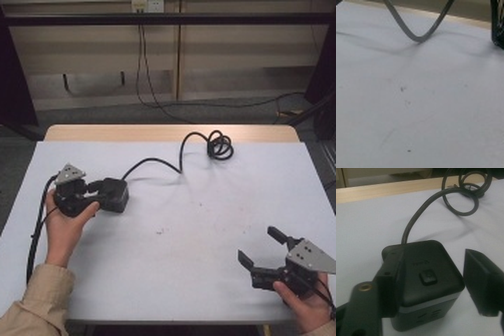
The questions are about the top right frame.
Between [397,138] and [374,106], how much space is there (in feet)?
0.156

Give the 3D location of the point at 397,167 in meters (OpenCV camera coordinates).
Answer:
(-0.015, 0.055, 0.195)

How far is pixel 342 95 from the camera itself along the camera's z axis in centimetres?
26.6

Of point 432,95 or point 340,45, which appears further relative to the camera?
point 340,45

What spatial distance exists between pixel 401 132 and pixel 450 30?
242 mm

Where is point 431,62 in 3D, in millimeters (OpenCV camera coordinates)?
(12, -24, 339)

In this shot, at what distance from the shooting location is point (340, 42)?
37.5 centimetres

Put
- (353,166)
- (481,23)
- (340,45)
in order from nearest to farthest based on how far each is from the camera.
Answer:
1. (353,166)
2. (340,45)
3. (481,23)

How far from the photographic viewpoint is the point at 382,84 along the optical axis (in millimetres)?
289

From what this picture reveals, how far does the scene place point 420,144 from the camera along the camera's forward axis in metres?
0.217

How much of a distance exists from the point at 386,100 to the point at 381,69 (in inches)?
2.44

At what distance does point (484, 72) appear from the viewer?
0.326 m

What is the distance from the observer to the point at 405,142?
21.6cm

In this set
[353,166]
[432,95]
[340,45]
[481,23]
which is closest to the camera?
[353,166]

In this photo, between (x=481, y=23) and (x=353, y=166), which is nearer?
(x=353, y=166)

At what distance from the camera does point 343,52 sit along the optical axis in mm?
351

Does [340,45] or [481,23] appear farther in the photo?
[481,23]

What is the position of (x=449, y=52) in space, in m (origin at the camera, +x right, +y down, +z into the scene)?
(0.034, -0.039, 0.368)

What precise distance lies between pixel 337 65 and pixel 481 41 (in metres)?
0.194

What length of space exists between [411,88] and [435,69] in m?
0.050

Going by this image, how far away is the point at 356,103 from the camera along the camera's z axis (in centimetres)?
25.6

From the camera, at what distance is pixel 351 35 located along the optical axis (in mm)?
399

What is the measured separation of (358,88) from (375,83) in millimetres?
20
